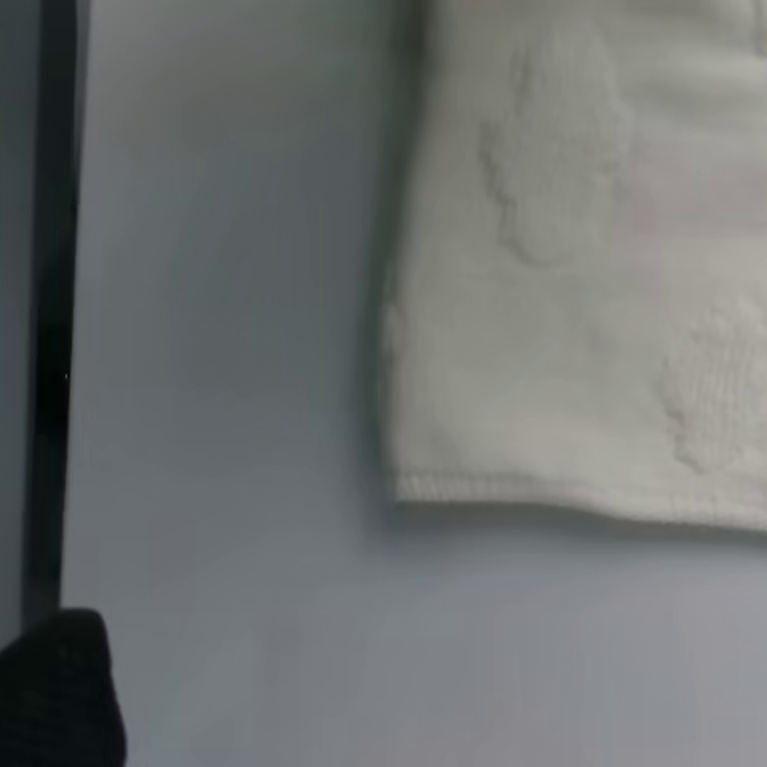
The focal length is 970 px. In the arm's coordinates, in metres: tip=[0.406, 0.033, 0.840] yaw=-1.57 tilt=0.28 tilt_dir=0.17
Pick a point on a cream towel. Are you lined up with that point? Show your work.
Cream towel: at (678, 296)
Going straight down, the gripper lands at: (478, 467)
Error right in the picture ≈ 0.045 m
Error up in the picture ≈ 0.038 m
Picture right, in the arm's axes = (cos(yaw), sin(yaw)) = (cos(-1.57), sin(-1.57)) = (0.001, -1.000)
Picture up, in the arm's axes = (-sin(yaw), cos(yaw)) = (1.000, 0.001)
Move = error right × picture right + error up × picture up = 0.045 × (0.001, -1.000) + 0.038 × (1.000, 0.001) = (0.038, -0.045) m
Target = tip + move = (0.406, 0.033) + (0.038, -0.045) = (0.444, -0.012) m
Distance to move = √(0.038² + (-0.045)²) = 0.059 m
Lined up (within 0.02 m)? 0.059 ≥ 0.02, so no
